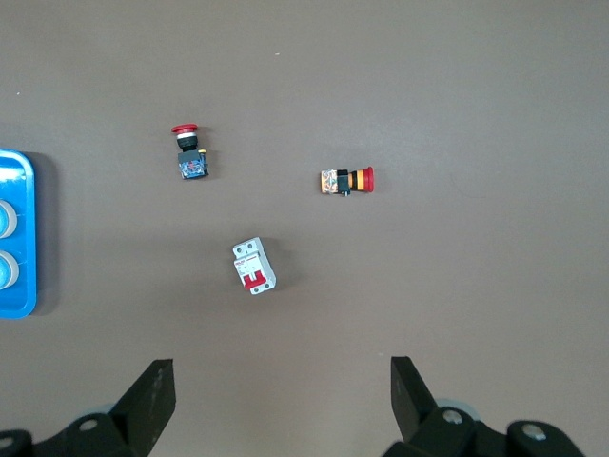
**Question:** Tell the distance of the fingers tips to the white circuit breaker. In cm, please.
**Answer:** 36.1cm

